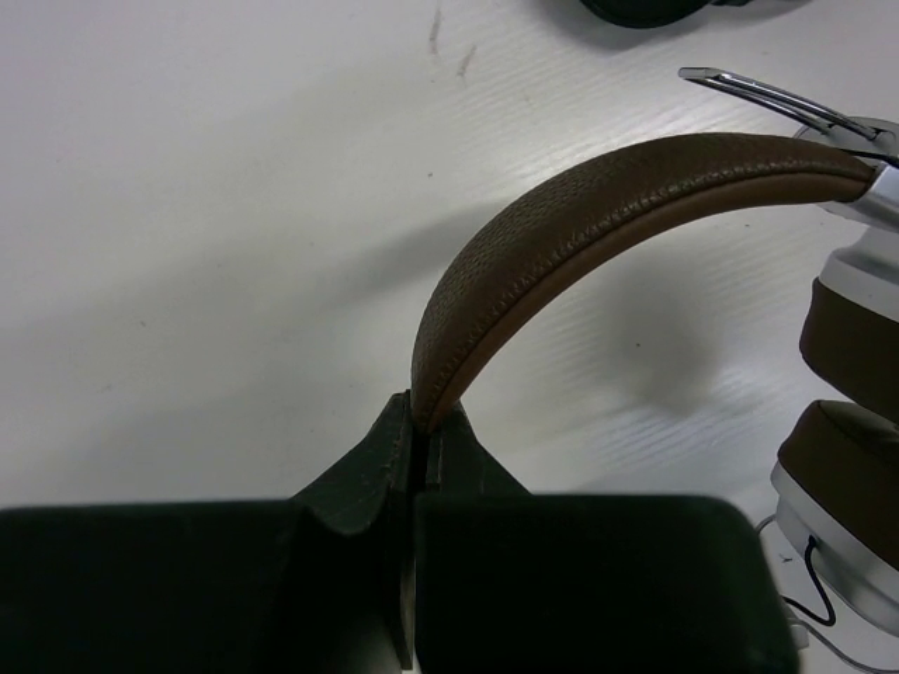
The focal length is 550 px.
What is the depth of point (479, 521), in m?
0.033
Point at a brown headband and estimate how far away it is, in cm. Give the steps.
Location: (590, 211)
Endpoints: (414, 345), (795, 139)
Apparent size = √((795 − 414)² + (345 − 139)²) = 433 px
Physical size ≈ 8.5 cm
Distance from the camera = focal length × physical size / apparent size = 550 × 8.5 / 433 = 10.8 cm
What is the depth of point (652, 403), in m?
0.256
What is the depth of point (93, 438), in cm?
24.3
